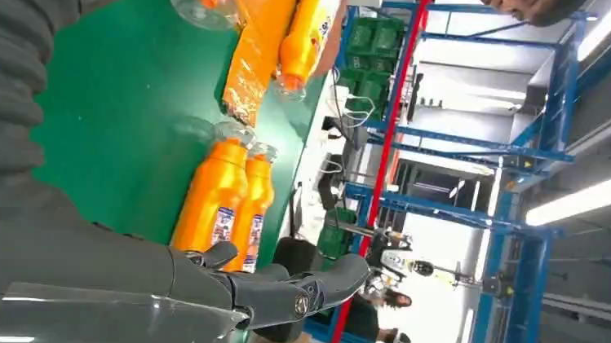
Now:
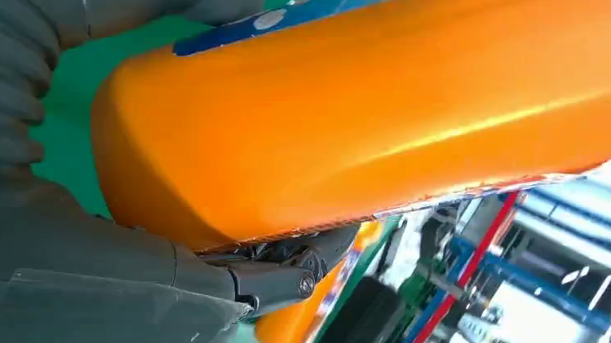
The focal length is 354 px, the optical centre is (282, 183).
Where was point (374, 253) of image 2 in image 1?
[280, 218]
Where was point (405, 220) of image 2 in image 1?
[300, 182]
